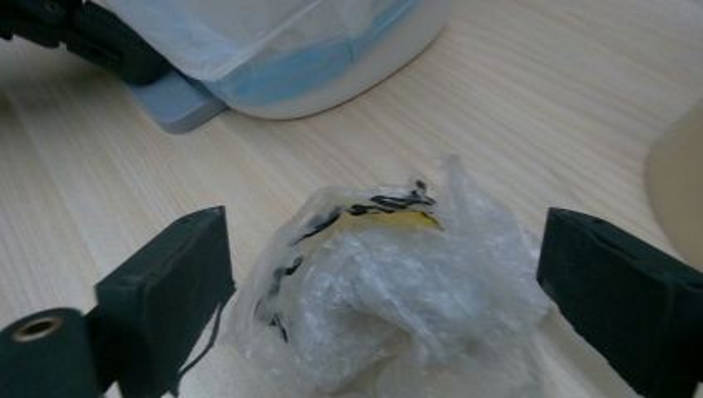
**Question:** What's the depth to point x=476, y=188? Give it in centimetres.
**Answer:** 17.2

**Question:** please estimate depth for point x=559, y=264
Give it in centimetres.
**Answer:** 8.6

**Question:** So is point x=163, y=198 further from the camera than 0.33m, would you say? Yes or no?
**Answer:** No.

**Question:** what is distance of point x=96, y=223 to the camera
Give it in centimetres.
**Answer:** 16.6

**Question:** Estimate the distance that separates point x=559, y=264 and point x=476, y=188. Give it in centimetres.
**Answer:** 9.0

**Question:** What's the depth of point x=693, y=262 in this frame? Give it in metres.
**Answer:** 0.151

